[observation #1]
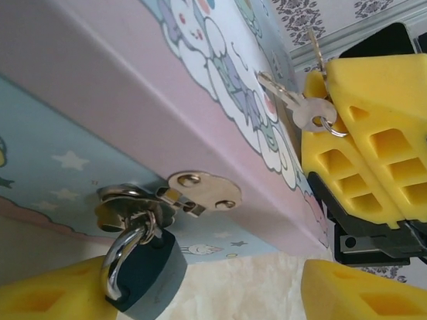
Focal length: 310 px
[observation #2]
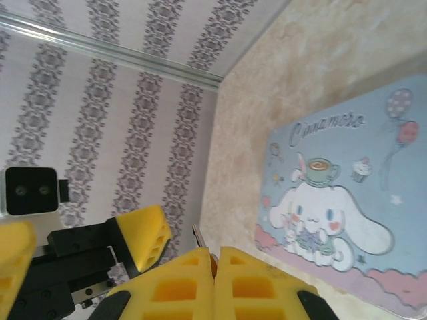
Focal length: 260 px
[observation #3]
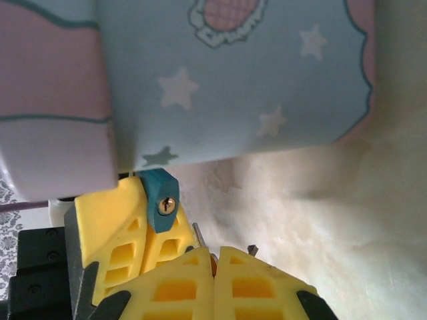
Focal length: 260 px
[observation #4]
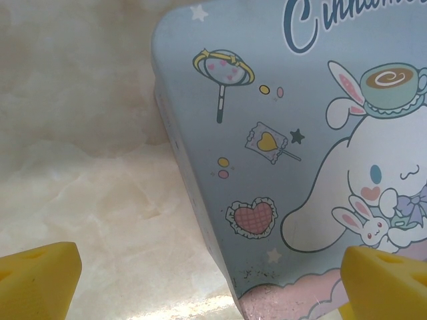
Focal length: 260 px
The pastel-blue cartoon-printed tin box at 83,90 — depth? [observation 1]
4.4 centimeters.
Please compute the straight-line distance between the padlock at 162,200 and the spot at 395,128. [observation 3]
8.3 centimeters.
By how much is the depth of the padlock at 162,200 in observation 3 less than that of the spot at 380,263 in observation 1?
4.3 centimeters.
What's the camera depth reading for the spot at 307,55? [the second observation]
37.8 centimeters.
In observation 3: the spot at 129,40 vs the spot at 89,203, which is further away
The spot at 89,203.
